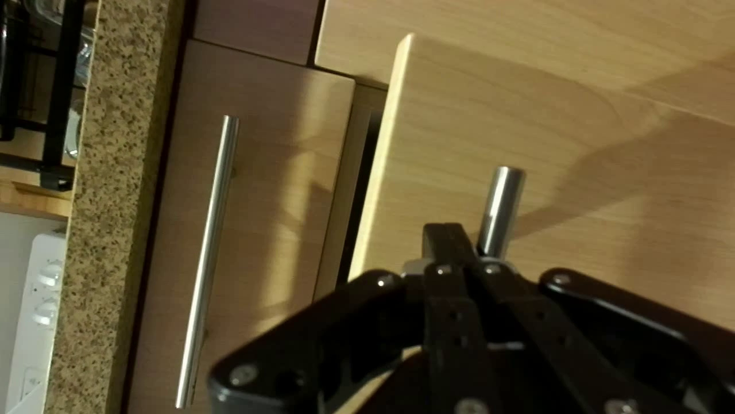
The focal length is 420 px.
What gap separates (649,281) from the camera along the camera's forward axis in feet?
0.69

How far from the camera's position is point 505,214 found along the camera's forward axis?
0.16 m

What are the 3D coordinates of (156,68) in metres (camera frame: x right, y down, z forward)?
(-0.133, -0.086, 0.262)

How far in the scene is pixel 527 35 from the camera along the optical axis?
1.110 feet

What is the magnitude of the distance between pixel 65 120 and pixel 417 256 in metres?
0.34

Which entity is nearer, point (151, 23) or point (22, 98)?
point (151, 23)

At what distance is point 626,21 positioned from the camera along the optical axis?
351 millimetres

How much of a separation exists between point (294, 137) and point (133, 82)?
0.11m

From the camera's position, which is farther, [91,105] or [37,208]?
[37,208]

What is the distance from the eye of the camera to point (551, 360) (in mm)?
83

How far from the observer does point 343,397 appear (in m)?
0.11

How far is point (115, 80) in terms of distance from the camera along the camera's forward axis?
0.26 metres

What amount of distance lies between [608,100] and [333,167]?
19.0 centimetres

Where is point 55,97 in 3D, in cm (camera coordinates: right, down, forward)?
(-26.6, -9.3, 35.7)

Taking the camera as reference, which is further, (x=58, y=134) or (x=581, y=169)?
(x=58, y=134)

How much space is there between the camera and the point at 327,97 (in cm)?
31.5

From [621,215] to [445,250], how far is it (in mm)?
112

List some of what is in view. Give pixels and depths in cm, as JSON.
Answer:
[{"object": "handle", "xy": [500, 210], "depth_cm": 16.1}]
